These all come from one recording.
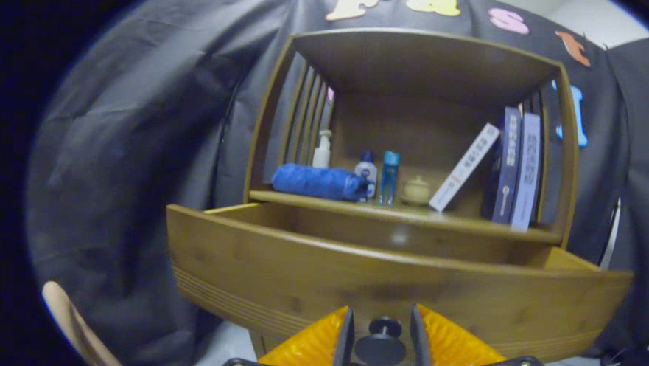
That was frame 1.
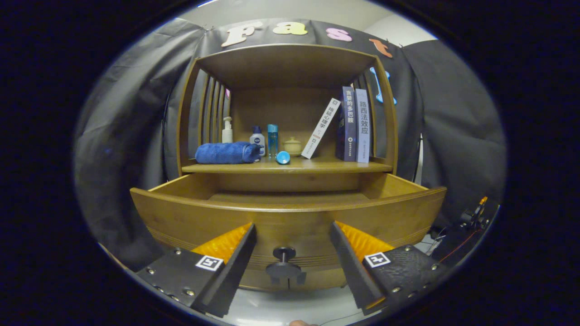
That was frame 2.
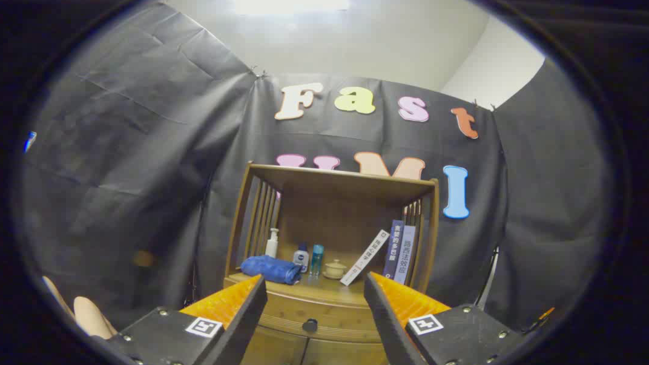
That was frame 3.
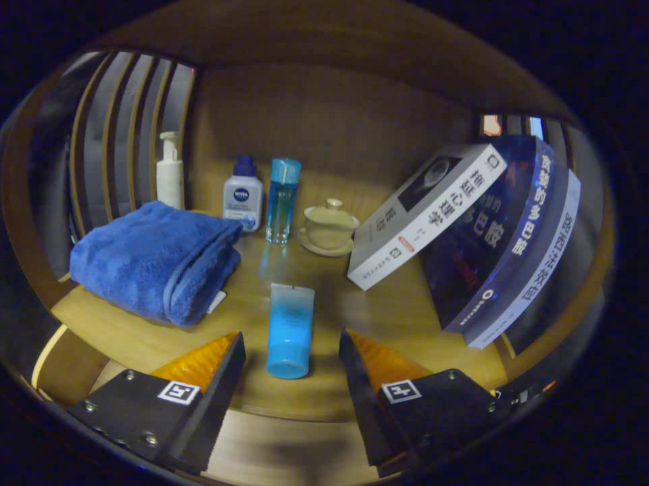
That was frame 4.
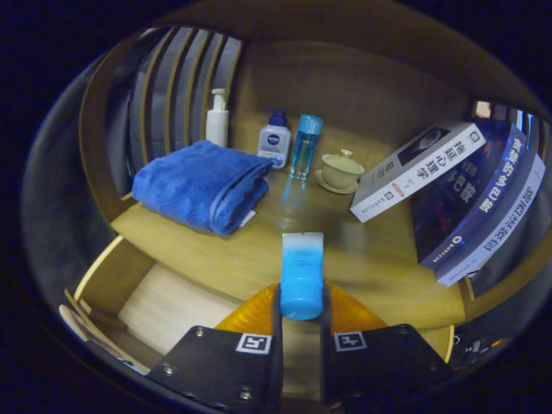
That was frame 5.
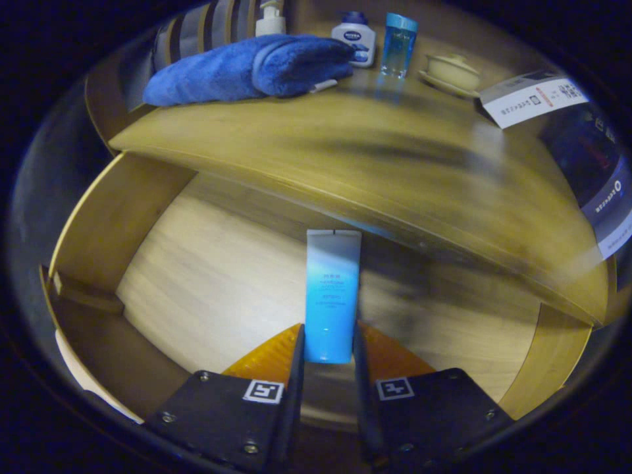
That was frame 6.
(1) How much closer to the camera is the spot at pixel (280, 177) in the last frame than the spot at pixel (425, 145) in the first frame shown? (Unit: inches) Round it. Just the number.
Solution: 23
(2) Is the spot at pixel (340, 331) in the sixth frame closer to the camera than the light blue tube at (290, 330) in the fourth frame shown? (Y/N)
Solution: Y
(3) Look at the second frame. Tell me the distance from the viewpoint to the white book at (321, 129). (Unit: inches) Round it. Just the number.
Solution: 18
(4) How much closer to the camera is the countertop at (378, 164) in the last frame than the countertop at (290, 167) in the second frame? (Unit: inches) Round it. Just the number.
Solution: 9
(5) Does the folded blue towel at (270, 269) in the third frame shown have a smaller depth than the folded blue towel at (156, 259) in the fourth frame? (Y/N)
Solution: N
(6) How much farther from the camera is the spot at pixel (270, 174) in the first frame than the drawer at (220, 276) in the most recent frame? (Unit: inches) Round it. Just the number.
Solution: 26
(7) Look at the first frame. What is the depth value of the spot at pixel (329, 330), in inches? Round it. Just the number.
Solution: 4
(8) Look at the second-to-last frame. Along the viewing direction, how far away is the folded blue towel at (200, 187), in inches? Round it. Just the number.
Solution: 8
